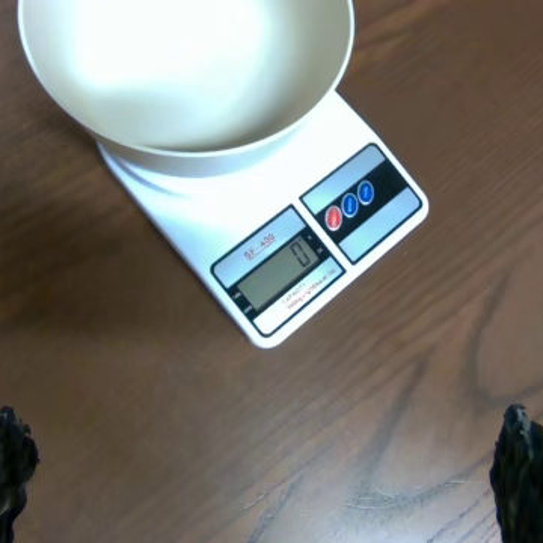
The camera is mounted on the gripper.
In the approach direction, what's the distance between the fingertips and the small white scale at (279, 227), in millimetres? Return JSON. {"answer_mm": 217}
Are you pointing at the small white scale at (279, 227) closely enough that the miss is under 20 millimeters? Return JSON. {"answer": false}
